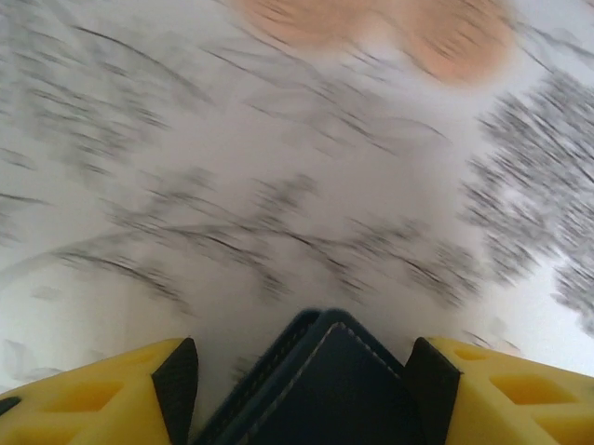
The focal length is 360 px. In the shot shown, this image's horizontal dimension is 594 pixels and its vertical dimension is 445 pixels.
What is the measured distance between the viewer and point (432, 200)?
96 millimetres

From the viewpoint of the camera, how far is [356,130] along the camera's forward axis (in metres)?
0.09

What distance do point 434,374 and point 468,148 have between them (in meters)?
0.06

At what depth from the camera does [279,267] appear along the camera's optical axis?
95mm

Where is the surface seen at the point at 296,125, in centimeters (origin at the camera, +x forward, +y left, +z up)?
(9.2, 0.0, 2.5)

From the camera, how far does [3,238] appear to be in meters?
0.09

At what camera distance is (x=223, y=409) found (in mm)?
93

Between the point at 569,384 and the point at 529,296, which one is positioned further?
the point at 529,296

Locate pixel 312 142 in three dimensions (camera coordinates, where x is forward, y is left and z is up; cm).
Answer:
(9.3, -0.4, 2.0)

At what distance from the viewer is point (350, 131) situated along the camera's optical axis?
0.306 feet

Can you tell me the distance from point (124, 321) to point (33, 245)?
0.096 ft

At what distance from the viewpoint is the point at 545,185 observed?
98 millimetres

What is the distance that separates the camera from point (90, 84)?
88mm

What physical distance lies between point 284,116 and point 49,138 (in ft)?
0.19

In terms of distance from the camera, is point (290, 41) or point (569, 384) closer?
point (569, 384)

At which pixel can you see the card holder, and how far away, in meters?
(334, 399), 0.084 meters

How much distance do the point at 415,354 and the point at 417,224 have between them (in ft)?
0.11
